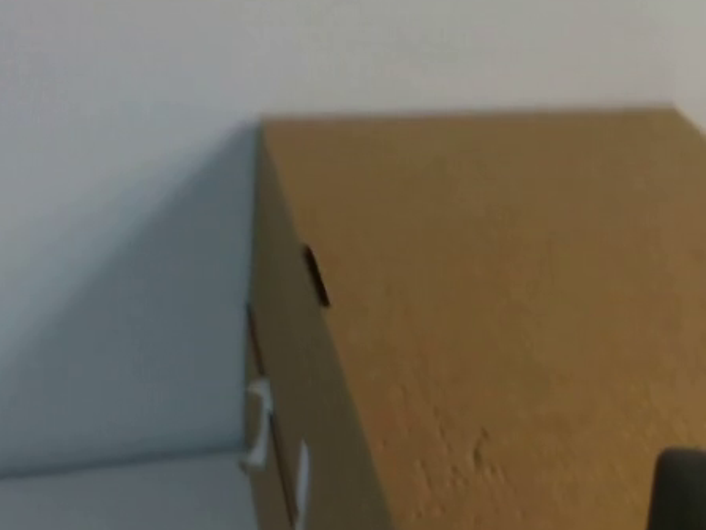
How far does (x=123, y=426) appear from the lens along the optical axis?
2.264 ft

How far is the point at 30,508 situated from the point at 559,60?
0.468m

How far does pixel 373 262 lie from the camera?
0.453m

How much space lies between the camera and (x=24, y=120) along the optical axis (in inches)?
21.26

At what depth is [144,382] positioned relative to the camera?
0.669 metres

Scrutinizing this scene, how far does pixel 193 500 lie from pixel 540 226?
346mm

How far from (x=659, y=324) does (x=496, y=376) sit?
9.0 centimetres

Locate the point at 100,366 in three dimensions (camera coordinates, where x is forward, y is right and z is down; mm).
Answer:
(652, -172, 70)

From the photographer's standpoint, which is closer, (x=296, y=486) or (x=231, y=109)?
(x=296, y=486)

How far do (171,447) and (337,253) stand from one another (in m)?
0.319

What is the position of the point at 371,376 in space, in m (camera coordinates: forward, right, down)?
(0.383, 0.008, 0.045)

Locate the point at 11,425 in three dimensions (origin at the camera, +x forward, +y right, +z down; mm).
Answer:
(665, -237, 112)

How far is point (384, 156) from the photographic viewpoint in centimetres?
54.6

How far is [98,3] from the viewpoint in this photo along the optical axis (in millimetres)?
513

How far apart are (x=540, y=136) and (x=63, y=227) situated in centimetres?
29.4

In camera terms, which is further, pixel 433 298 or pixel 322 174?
pixel 322 174

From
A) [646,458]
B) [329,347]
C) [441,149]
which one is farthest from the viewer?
[441,149]

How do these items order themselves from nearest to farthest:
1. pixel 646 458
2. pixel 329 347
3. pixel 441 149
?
pixel 646 458 < pixel 329 347 < pixel 441 149

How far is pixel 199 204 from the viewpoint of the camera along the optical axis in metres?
0.594

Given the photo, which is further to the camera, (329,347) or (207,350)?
(207,350)

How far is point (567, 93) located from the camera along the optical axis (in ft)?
1.991

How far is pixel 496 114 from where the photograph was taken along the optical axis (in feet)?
1.984

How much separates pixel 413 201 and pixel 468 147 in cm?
7.7
